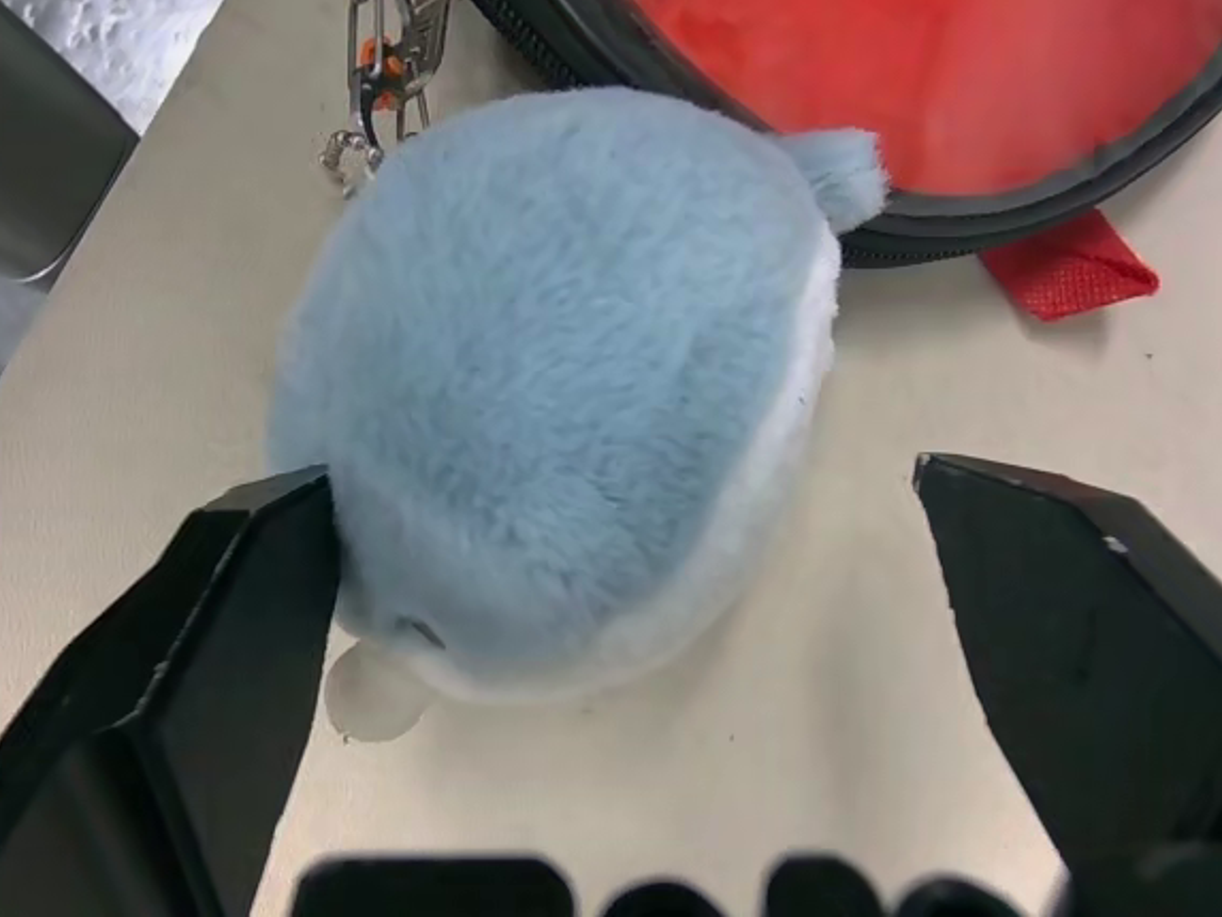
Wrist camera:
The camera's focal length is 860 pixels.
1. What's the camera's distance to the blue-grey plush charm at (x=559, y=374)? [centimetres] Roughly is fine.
Roughly 9 centimetres
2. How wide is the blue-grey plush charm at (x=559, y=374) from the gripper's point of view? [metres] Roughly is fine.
Roughly 0.06 metres
